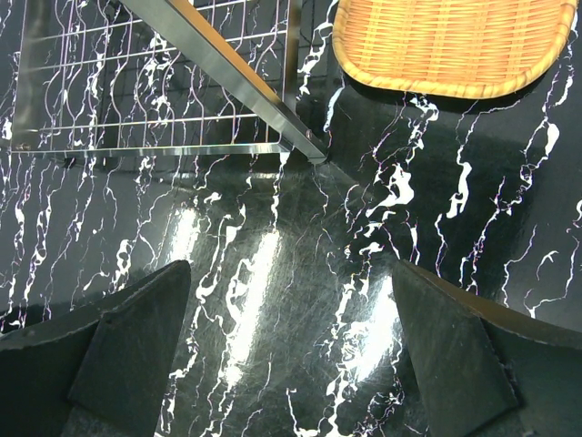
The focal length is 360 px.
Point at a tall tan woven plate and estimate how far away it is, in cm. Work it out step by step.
Location: (471, 49)
Edge pixels: (334, 49), (561, 49)
Apparent size = 561 - 334 = 227 px
Physical size ≈ 18.9 cm
Distance from the camera = focal length × physical size / apparent size = 360 × 18.9 / 227 = 30.0 cm
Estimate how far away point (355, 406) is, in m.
0.341
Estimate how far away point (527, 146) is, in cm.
30.6
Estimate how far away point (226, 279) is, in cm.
40.0
